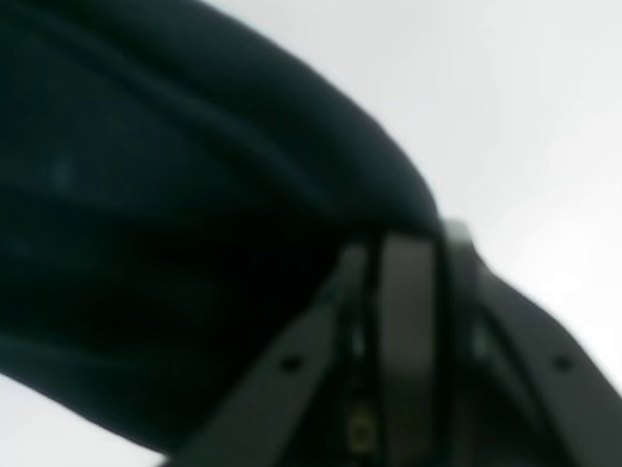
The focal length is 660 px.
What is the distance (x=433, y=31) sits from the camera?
37.9cm

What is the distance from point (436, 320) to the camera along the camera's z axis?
3.87 inches

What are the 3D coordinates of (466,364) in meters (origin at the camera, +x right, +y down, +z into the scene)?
(0.023, 0.019, 0.092)

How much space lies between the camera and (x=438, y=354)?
9.6 centimetres

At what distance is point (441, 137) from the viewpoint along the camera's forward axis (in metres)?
0.36

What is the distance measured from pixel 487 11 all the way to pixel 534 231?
134 millimetres

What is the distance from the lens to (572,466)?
0.201ft

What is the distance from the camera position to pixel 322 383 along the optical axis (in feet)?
0.27

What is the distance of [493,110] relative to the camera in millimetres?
376

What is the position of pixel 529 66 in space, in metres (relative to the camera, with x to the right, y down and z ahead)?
(0.132, -0.100, 0.388)

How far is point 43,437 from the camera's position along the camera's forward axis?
0.29m

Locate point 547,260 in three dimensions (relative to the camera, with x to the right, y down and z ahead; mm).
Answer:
(137, 15, 363)

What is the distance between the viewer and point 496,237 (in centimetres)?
35.9
